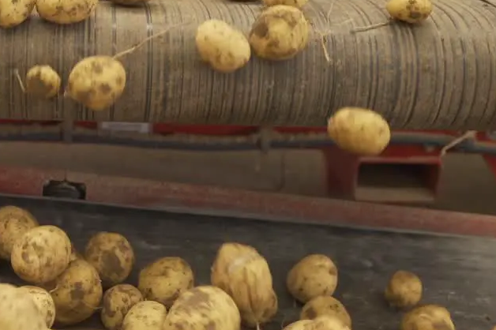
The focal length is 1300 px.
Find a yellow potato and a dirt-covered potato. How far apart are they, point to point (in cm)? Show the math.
Yellow potato: pixel (359, 131), depth: about 127.6 cm
Dirt-covered potato: pixel (202, 324), depth: about 119.6 cm
Gap in the image plane: about 23.9 cm
Depth gap = 127.6 - 119.6 = 8.0 cm
Straight-line distance = sqrt(gap in the image plane^2 + depth gap^2) = sqrt(23.9^2 + 8.0^2) = 25.2 cm
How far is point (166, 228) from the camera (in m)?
1.43
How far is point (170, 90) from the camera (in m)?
1.31
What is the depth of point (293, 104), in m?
1.32
